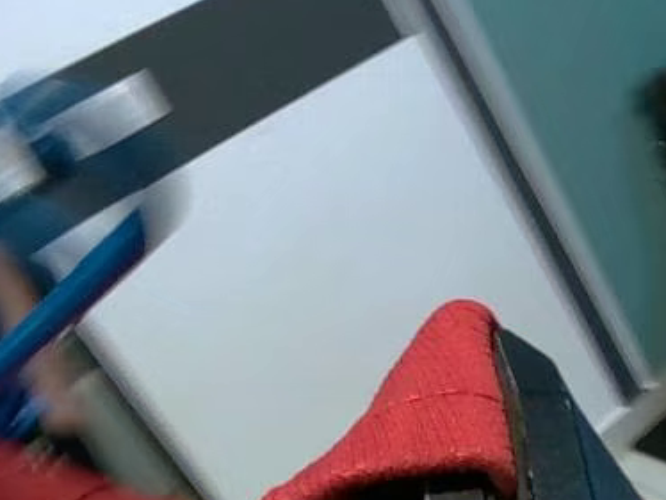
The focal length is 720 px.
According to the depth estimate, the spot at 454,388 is 8.0 cm from the camera.
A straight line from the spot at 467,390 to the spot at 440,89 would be 130.8 cm long.
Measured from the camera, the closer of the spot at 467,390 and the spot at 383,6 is the spot at 467,390.
